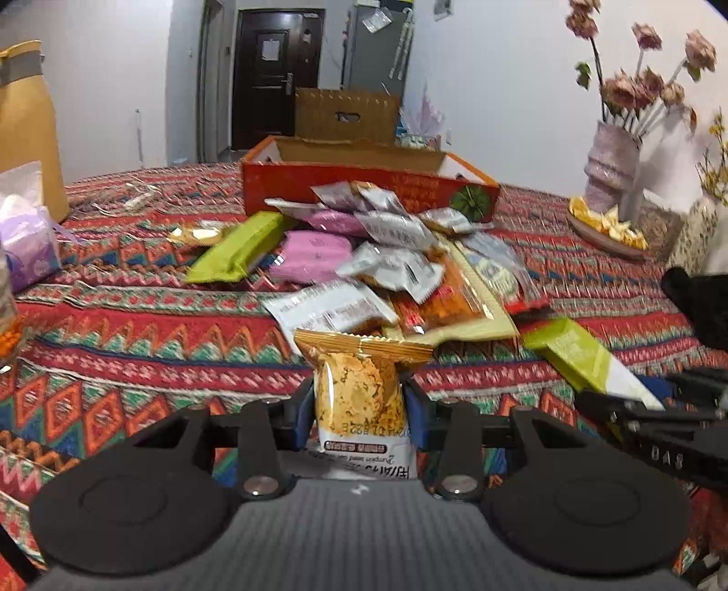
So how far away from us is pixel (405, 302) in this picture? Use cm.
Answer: It's about 26.1 cm away.
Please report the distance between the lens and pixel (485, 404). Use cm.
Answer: Depth: 19.7 cm.
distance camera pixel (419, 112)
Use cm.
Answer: Roughly 228.8 cm from the viewpoint.
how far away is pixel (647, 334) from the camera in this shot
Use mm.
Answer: It's about 278 mm away.
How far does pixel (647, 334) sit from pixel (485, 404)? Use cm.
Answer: Roughly 25.7 cm.
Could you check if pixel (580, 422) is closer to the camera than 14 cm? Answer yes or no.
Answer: no
